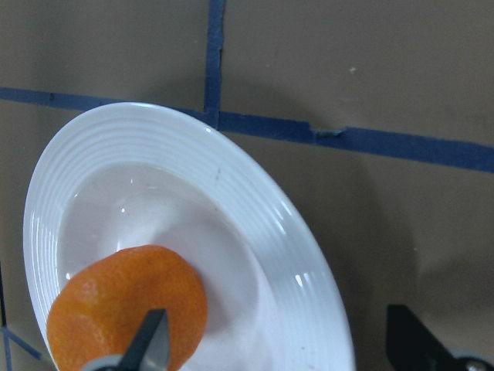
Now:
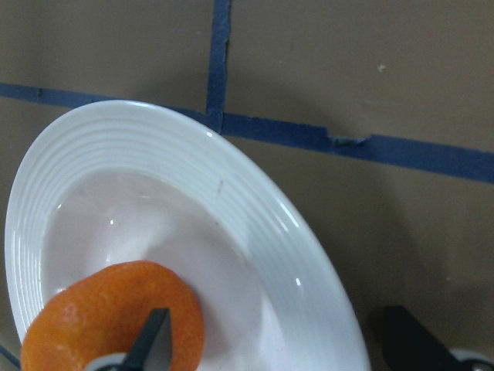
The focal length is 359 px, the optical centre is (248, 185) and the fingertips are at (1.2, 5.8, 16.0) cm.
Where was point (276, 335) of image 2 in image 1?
[271, 307]
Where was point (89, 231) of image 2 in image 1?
[102, 220]
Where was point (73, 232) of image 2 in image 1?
[87, 221]
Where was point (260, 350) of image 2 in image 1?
[257, 321]
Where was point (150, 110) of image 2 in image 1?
[154, 110]
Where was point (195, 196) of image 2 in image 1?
[196, 184]
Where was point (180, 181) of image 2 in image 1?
[183, 171]
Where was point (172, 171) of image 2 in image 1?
[176, 162]
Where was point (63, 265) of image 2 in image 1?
[77, 253]
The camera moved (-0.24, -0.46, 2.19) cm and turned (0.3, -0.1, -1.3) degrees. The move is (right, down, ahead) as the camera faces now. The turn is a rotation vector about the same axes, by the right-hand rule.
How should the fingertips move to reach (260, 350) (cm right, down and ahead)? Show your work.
In image 1: (257, 321)
Lens distortion: small
Corrected for the turn = (257, 321) rotated by (-0.3, 0.1, 1.3) degrees = (255, 323)
Parallax in y = 323 - 350 = -27 px
Pixels from centre = 323 - 185 = 138 px
Depth = (focal length * move down - pixels from centre * move ahead) / parallax = (359 * (-0.46) - 138 * 2.19) / (-27) = (-165.14 - 302.22) / (-27) = -467.36 / (-27) = 17.3 cm
Right of the camera = (x - centre x) * depth / focal length = (260 - 248) * 17.3 / 359 = 0.6 cm
Down from the camera = (y - centre y) * depth / focal length = (350 - 185) * 17.3 / 359 = 8.0 cm
From the fingertips = (right, down, depth) - fingertips = (0.6, 8.0, 17.3) - (1.2, 5.8, 16.0) = (-0.6, 2.2, 1.3) cm
If I closed now, would that point be between the fingertips? no
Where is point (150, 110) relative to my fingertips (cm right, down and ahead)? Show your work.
In image 1: (154, 110)
Lens distortion: small
Corrected for the turn = (154, 110) rotated by (-0.3, 0.1, 1.3) degrees = (156, 110)
Parallax in x = 156 - 150 = 6 px, too small to triangulate
Depth ≈ 14.1 cm
Right of the camera = (x - centre x) * depth / focal length = (150 - 248) * 14.1 / 359 = -3.8 cm
Down from the camera = (y - centre y) * depth / focal length = (110 - 185) * 14.1 / 359 = -2.9 cm
From the fingertips = (right, down, depth) - fingertips = (-3.8, -2.9, 14.1) - (1.2, 5.8, 16.0) = (-5.0, -8.7, -1.9) cm
If I closed now, would that point be between the fingertips? no
